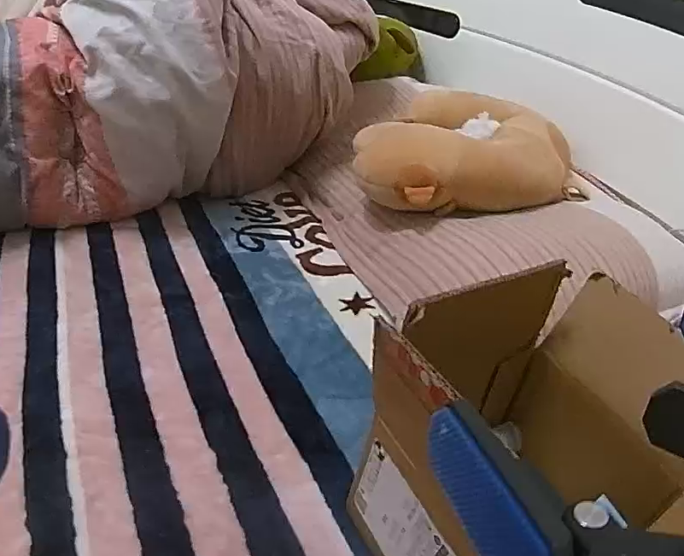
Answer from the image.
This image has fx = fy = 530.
| the tan plush toy @ x=461, y=155 depth value | 57.2 cm. |
| estimated depth of the white headboard @ x=649, y=61 | 64.1 cm. |
| the spot at x=387, y=164 range from camera | 56.6 cm. |
